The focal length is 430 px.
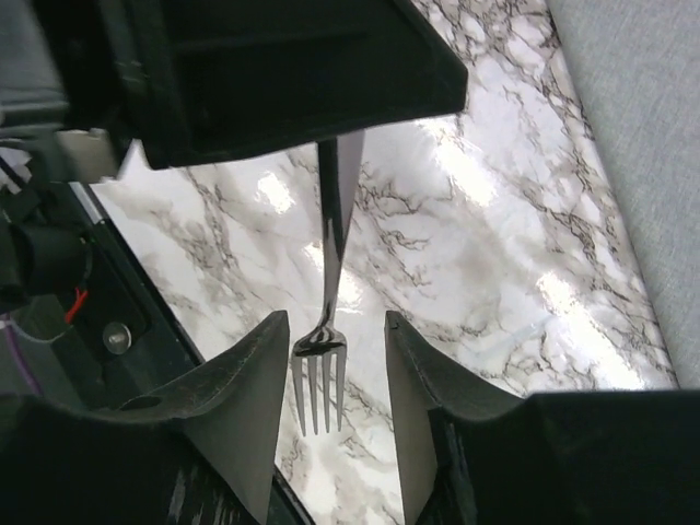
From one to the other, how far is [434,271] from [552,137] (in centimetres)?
12.6

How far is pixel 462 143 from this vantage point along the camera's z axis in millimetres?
314

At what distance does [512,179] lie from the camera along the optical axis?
1.008ft

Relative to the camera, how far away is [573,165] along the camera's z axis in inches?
11.69

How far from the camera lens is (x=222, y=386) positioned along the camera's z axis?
0.276ft

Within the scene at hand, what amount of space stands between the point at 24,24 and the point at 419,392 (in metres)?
0.087

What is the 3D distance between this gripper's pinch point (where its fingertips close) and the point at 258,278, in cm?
22.4

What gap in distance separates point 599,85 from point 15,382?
58.0 cm

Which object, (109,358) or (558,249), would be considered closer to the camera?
(558,249)

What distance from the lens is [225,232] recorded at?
14.40 inches

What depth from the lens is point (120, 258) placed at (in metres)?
0.393

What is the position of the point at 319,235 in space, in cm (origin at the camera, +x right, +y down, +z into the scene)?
(-2.7, -2.3, 34.6)

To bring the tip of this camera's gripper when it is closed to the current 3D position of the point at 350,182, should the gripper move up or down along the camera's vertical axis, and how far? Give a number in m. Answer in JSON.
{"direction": "up", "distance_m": 0.047}

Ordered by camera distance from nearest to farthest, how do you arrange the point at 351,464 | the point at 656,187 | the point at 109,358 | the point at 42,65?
the point at 42,65, the point at 656,187, the point at 351,464, the point at 109,358

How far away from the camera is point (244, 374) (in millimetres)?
90

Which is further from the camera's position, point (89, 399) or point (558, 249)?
point (89, 399)

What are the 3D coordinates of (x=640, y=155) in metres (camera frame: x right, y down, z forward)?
(0.190, -0.072, 0.280)

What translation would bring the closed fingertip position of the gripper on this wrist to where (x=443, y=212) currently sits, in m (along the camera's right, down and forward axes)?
(0.074, -0.058, 0.172)

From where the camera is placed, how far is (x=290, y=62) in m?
0.100

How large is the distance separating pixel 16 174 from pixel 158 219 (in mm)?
158

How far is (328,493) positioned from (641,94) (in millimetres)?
378

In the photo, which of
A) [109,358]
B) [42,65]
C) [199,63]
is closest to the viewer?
[42,65]

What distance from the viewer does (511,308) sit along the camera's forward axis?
313 mm

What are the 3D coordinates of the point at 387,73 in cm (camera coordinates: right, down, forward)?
(0.9, -4.9, 11.0)

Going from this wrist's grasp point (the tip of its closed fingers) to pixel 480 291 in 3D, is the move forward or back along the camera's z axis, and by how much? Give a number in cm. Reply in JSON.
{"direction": "forward", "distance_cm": 16.9}

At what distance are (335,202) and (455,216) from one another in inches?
7.88

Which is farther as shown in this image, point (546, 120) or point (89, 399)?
point (89, 399)
